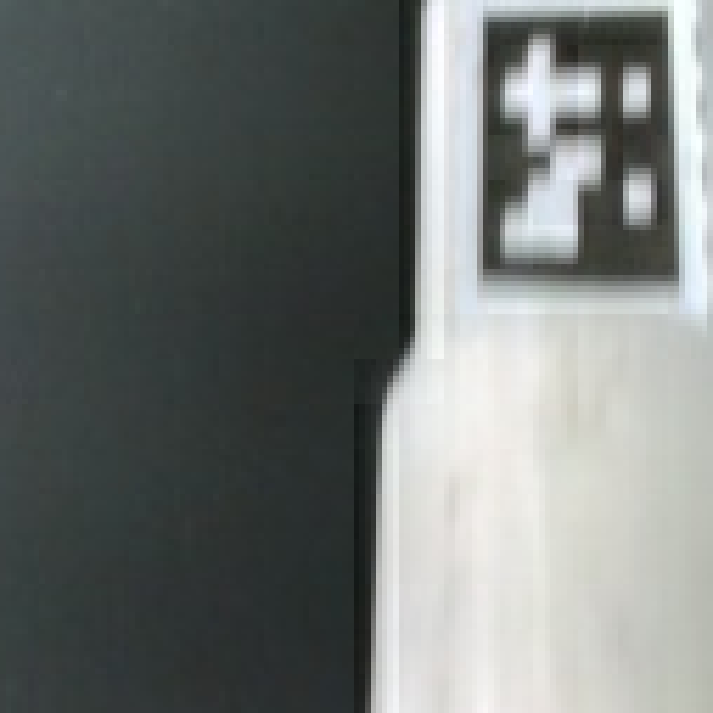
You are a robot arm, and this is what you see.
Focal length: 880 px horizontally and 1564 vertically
(1) distance from camera to the surface at (395, 648)?
Solution: ~8.4 cm
(2) how far is it the surface at (373, 64) to the surface at (204, 530)
Solution: ~4.7 cm
(3) depth from camera for the surface at (115, 120)
Solution: ~14.2 cm
(4) Range to the surface at (350, 676)?
Solution: ~12.3 cm
(5) What distance separates the surface at (350, 676) from the surface at (395, 648)?
Solution: ~4.1 cm
